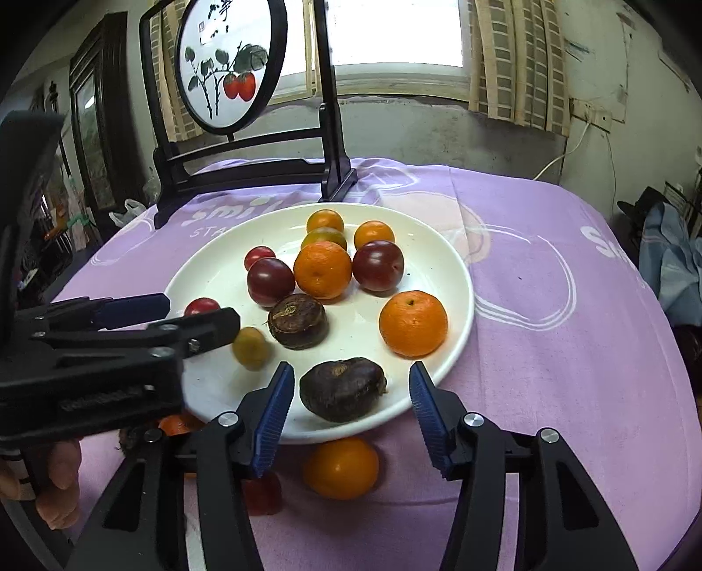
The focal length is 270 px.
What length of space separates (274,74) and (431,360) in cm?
34.4

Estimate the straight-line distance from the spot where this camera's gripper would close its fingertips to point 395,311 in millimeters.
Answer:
53

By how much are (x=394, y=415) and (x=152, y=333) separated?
111mm

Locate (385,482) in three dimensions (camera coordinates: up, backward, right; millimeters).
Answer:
(-101, -124, 18)

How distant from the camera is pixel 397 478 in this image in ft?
0.410

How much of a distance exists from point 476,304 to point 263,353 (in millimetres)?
164

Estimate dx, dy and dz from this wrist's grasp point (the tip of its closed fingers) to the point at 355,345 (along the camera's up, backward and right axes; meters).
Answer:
(0.004, -0.059, 0.001)

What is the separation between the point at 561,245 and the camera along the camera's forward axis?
244 millimetres

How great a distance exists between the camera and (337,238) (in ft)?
0.766

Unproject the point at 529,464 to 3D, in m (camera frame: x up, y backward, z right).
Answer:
(-0.052, -0.060, 0.056)

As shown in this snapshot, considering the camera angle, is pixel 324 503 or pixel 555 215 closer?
pixel 324 503

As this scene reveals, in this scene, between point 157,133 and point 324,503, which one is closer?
point 324,503

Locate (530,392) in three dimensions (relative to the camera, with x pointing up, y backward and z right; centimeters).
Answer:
(-6.2, -14.6, 12.0)

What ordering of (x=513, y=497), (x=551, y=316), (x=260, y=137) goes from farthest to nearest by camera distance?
(x=260, y=137), (x=551, y=316), (x=513, y=497)

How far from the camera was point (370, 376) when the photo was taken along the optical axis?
132 millimetres

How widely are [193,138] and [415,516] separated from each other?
1.442 meters

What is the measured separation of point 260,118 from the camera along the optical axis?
861 mm

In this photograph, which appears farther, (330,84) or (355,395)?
(330,84)

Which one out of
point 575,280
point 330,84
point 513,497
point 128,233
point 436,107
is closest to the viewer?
point 513,497

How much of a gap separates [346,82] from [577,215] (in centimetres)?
86.9

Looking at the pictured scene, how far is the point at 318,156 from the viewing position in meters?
0.944

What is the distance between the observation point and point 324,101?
0.913ft

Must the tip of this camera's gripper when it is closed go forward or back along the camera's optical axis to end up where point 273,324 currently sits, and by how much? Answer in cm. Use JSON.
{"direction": "forward", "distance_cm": 5.1}

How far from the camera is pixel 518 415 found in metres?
0.137

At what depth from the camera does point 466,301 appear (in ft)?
0.568

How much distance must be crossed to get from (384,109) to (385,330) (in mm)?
909

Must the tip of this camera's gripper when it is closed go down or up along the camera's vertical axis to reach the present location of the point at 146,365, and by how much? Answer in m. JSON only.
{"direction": "up", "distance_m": 0.018}
